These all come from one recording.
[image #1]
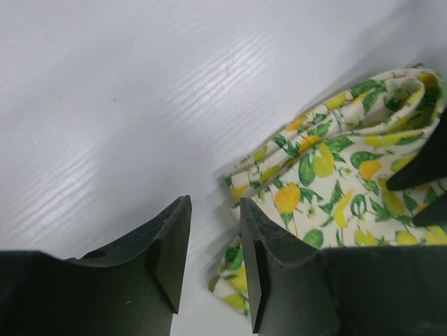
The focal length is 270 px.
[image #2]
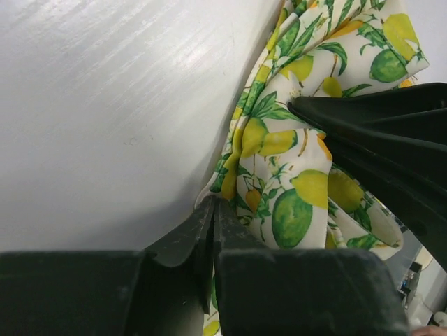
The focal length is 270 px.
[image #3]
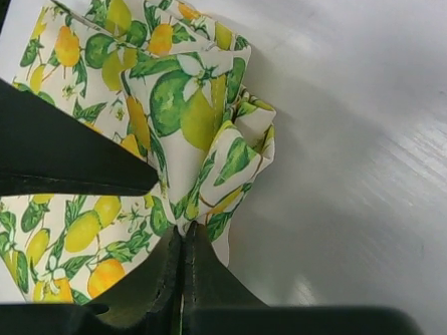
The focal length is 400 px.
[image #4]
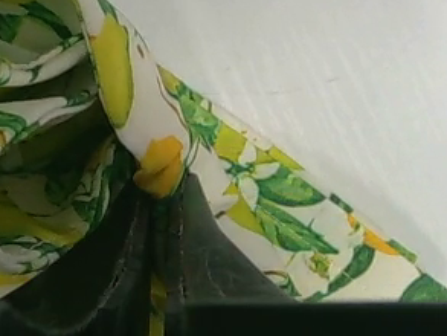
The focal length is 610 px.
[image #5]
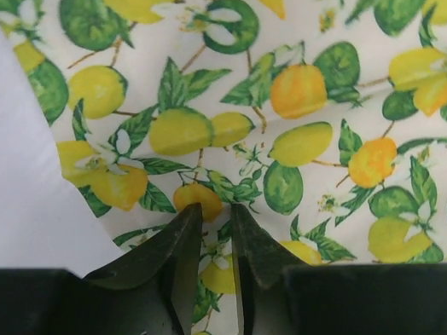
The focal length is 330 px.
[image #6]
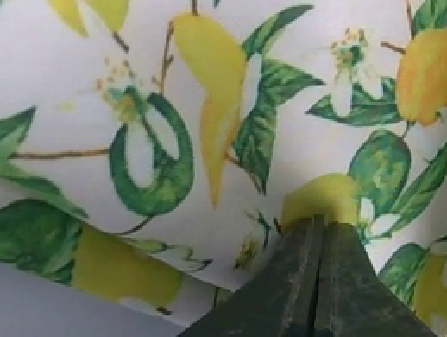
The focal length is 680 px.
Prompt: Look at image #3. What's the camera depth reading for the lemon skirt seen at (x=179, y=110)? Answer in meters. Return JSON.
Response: {"answer_m": 0.135}

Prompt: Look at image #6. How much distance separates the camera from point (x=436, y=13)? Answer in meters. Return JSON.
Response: {"answer_m": 0.132}

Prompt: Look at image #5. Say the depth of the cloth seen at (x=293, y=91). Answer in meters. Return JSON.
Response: {"answer_m": 0.147}

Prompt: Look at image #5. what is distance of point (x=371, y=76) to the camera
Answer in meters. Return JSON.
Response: {"answer_m": 0.149}

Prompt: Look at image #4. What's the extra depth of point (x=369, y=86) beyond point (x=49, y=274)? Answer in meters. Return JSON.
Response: {"answer_m": 0.095}

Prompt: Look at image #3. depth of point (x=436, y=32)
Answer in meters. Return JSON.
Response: {"answer_m": 0.145}

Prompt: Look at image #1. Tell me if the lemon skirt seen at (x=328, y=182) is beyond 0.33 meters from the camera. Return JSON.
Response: {"answer": false}

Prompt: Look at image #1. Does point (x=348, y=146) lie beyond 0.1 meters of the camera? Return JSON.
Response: {"answer": true}

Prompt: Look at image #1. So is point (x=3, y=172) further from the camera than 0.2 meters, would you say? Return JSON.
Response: {"answer": false}

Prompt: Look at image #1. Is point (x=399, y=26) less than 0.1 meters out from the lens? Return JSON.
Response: {"answer": false}

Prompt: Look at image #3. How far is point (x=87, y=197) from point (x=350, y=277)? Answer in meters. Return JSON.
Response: {"answer_m": 0.131}

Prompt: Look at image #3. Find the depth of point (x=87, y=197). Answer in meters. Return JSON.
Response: {"answer_m": 0.201}

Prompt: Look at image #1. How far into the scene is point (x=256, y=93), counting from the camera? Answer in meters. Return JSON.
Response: {"answer_m": 0.196}

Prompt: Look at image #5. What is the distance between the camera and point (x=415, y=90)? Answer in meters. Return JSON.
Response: {"answer_m": 0.153}

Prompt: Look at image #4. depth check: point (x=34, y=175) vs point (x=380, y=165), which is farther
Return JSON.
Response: {"answer": "point (x=380, y=165)"}

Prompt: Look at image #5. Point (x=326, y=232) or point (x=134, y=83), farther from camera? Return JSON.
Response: {"answer": "point (x=326, y=232)"}

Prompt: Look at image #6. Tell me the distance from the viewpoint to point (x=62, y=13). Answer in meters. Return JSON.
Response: {"answer_m": 0.098}

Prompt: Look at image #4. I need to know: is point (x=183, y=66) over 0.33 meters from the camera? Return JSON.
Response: {"answer": false}

